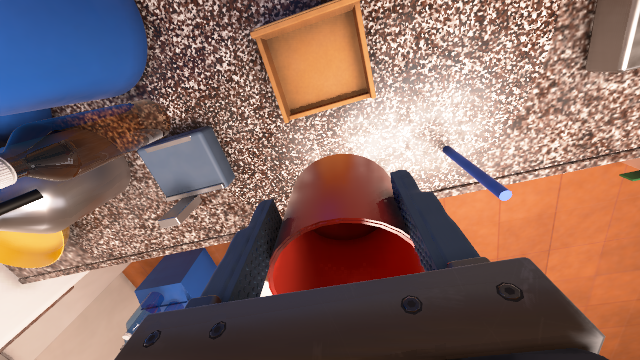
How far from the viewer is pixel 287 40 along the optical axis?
15.52 inches

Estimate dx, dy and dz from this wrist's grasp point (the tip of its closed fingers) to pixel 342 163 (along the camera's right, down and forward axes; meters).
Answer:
(0.008, -0.024, 0.018)

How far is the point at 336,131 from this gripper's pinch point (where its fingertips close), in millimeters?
330

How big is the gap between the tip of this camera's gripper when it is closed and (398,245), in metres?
0.07

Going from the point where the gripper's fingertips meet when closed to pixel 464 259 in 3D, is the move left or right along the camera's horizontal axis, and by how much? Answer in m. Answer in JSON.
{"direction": "right", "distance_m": 0.037}

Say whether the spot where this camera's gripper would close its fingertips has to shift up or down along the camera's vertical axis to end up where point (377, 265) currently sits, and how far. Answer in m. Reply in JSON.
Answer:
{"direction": "down", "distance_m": 0.054}

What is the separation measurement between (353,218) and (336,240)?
121 mm

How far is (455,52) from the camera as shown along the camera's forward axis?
398 millimetres

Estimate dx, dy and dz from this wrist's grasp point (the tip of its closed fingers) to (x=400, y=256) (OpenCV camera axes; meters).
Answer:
(0.049, 0.042, 0.017)

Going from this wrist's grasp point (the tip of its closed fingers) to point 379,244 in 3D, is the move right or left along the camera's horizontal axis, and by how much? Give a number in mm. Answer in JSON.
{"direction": "right", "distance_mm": 42}

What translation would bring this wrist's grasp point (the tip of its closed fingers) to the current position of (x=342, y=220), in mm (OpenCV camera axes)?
(2, 7, -41)

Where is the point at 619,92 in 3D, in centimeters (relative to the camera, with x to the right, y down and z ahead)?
(51.4, -15.0, 41.3)

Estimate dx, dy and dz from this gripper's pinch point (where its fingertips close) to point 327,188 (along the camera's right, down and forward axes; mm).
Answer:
(-4, -7, -12)

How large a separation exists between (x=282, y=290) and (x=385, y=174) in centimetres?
10.8

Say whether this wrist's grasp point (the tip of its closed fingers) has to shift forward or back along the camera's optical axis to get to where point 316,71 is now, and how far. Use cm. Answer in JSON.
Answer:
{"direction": "forward", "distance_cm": 25.9}

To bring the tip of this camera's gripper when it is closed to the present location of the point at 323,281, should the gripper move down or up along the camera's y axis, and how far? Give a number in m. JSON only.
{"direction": "down", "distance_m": 0.065}

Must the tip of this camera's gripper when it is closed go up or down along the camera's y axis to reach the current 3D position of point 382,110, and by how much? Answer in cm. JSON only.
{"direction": "up", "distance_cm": 14.0}

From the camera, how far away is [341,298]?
0.06 meters

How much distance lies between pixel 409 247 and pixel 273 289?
9.0cm

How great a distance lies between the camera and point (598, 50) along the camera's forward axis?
0.37m
